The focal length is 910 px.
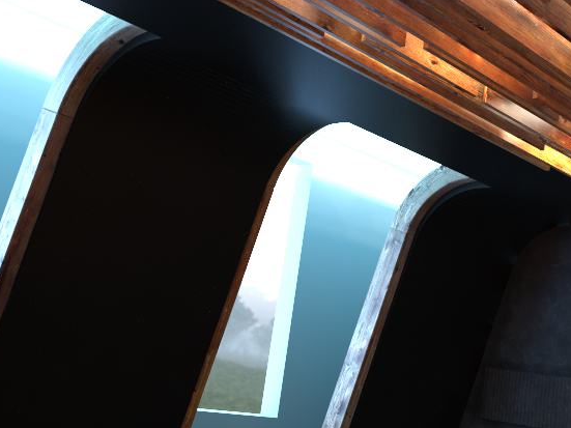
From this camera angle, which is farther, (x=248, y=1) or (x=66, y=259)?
(x=66, y=259)

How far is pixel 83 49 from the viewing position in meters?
4.93

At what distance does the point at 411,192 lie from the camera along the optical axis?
7349 millimetres

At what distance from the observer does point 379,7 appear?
354 cm

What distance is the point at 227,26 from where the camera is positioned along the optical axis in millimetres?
4327

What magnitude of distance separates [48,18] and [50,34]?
13 cm

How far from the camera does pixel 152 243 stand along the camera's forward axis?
560 centimetres

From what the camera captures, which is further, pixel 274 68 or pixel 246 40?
pixel 274 68

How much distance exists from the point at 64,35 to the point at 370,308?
319 cm

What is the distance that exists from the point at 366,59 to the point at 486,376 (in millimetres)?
4908

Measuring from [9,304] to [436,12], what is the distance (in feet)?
9.54

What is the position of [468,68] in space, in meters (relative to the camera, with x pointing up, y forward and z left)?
(0.65, 4.06, -0.83)

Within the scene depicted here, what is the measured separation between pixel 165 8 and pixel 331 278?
4.61 m

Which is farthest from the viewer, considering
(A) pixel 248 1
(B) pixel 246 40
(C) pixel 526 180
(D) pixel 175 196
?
(C) pixel 526 180

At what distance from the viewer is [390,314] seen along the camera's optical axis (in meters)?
7.38

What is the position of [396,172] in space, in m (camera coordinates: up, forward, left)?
(0.42, 9.19, -1.12)

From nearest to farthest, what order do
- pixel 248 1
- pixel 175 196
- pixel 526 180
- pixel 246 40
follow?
pixel 248 1 < pixel 246 40 < pixel 175 196 < pixel 526 180

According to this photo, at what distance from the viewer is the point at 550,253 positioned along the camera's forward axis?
8.23 metres

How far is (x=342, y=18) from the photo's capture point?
146 inches

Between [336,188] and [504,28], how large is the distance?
4.98m

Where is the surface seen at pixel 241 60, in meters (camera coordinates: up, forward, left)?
(0.82, 4.82, 0.23)

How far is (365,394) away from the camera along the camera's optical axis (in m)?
7.42

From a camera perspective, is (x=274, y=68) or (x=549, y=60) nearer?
(x=549, y=60)
